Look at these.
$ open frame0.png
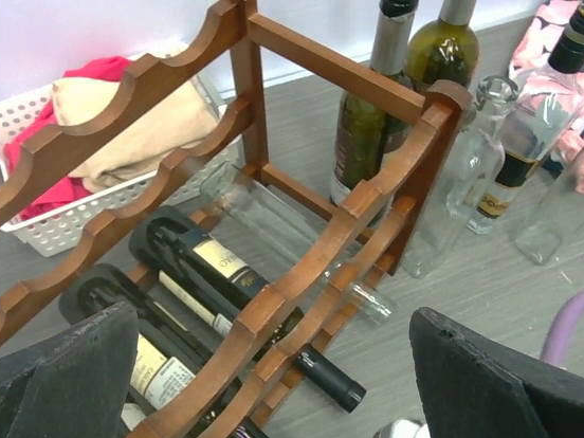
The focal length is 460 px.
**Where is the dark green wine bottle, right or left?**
right

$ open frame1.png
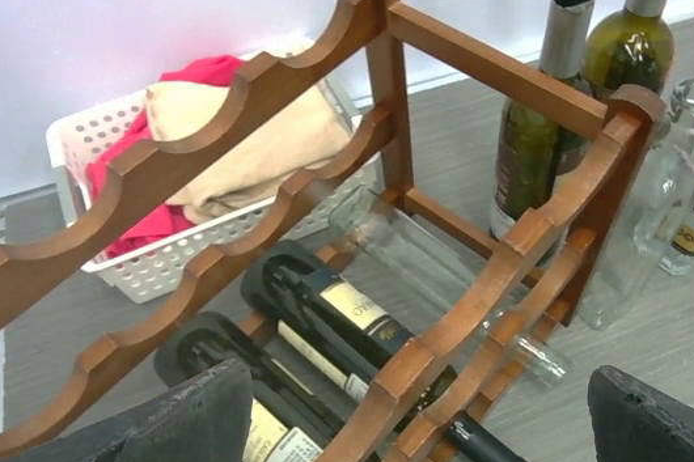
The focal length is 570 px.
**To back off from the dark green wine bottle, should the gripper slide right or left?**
left

